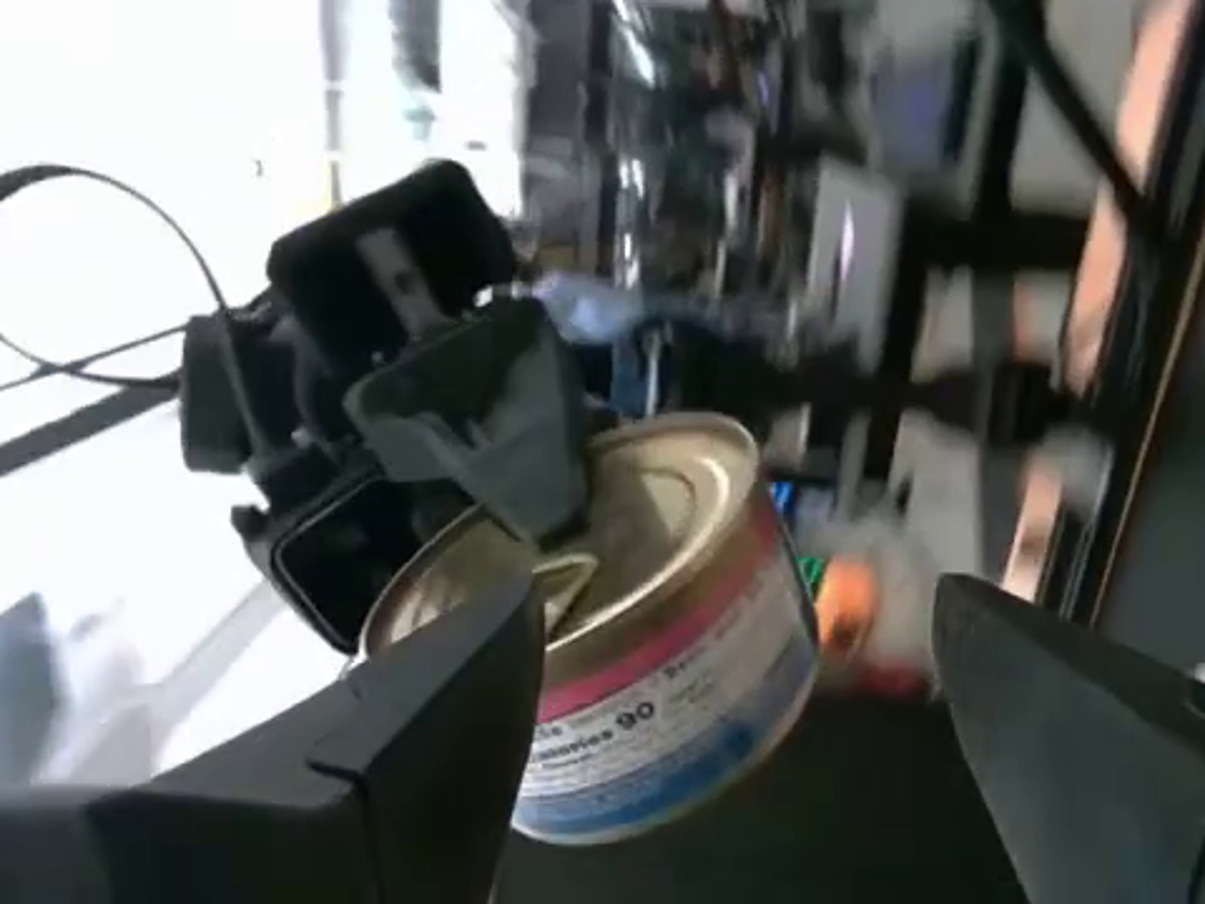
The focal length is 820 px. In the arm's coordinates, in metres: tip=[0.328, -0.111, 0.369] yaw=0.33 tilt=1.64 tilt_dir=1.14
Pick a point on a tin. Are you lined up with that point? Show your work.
Tin: at (648, 626)
Where the gripper would land if lowered vertically: right of the image
Offset right in the image: about 0.000 m
Offset up in the image: about 0.023 m
Image right, in the arm's axes = (cos(yaw), sin(yaw)) = (cos(0.33), sin(0.33)) = (0.946, 0.324)
Image up, in the arm's axes = (-sin(yaw), cos(yaw)) = (-0.324, 0.946)
Move = offset right * image right + offset up * image up = 0.000 * (0.946, 0.324) + 0.023 * (-0.324, 0.946) = (-0.007, 0.022) m
Target = tip + move = (0.328, -0.111) + (-0.007, 0.022) = (0.321, -0.089) m
Distance to move = sqrt((-0.007)^2 + 0.022^2) = 0.023 m
Lined up (within 0.02 m)? 0.023 >= 0.02, so no
